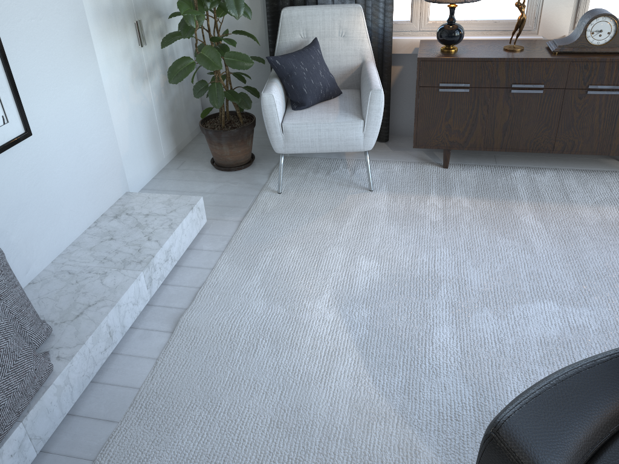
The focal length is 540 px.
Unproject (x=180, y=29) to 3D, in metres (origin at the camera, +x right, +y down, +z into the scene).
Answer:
(-0.63, -0.89, 2.62)

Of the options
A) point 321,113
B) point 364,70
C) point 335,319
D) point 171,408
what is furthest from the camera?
point 364,70

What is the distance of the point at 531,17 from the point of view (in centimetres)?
287

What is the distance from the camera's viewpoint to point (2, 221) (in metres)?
1.80

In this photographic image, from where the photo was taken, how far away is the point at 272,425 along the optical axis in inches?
60.4

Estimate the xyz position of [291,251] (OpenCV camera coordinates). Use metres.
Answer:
(-0.08, 0.17, 2.30)

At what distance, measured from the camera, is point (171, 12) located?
3075 mm

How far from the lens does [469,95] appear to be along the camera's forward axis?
2.66 metres

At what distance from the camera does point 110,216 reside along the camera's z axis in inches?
92.0

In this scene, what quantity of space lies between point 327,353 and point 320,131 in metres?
1.18

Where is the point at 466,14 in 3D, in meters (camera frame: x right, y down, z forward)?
(0.87, -1.08, 2.95)

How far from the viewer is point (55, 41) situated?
6.55ft

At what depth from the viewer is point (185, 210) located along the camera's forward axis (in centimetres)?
235

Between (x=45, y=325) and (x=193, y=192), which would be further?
(x=193, y=192)

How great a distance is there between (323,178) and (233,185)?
1.59 ft

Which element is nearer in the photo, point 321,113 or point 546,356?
point 546,356

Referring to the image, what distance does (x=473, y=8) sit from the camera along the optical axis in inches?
115

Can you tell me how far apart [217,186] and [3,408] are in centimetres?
168

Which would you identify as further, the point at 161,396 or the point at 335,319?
the point at 335,319

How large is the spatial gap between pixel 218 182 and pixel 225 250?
0.68m

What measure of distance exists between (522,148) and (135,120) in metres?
1.99

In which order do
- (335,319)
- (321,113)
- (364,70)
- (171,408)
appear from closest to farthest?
(171,408), (335,319), (321,113), (364,70)

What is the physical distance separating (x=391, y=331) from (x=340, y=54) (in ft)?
5.40
